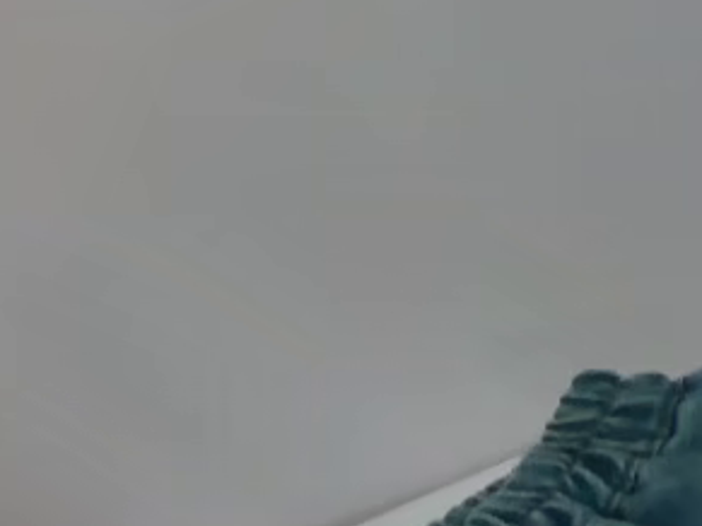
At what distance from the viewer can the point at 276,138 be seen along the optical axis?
0.53m

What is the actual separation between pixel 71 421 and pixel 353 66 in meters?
0.35

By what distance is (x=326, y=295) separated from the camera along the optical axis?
1.973 feet

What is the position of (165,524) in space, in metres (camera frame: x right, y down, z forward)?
(-0.104, 0.148, 0.832)

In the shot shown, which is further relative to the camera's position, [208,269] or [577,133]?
[208,269]

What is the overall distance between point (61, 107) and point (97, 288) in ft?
0.38

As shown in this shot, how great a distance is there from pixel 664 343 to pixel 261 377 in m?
0.20

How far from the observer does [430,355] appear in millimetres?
607

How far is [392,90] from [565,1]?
0.257ft

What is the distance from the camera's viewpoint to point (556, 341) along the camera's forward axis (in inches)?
22.34

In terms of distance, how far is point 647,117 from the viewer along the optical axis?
0.46 meters

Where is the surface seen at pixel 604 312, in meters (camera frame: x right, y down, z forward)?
(0.095, 0.018, 0.543)

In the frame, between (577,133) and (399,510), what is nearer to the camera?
(577,133)

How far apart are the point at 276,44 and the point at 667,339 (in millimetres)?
181

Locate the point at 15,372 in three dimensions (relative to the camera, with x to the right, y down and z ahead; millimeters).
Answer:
(-166, 55, 750)

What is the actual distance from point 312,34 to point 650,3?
0.384 feet

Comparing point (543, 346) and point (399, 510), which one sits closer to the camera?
point (543, 346)

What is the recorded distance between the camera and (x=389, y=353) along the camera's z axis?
61.7 cm

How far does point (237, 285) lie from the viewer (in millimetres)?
619

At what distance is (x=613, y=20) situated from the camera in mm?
434

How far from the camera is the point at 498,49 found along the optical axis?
18.10 inches
